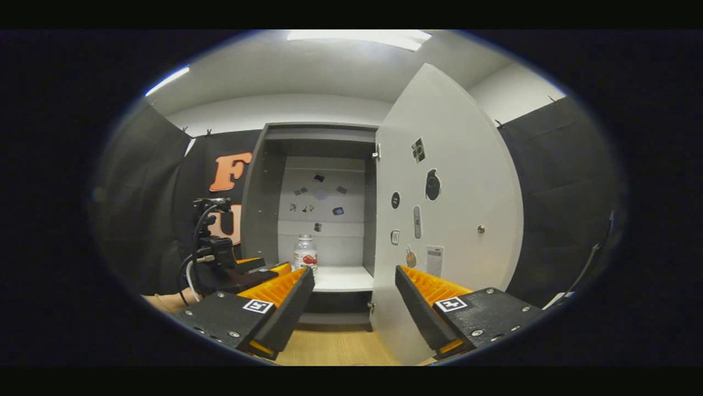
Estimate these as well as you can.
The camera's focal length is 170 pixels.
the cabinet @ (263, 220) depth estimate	51.8 cm
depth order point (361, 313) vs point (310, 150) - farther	Point (310, 150)
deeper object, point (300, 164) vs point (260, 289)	Point (300, 164)
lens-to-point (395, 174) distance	36.5 cm
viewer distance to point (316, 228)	72.3 cm
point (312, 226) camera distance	72.2 cm
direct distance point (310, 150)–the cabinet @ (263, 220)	37.7 cm
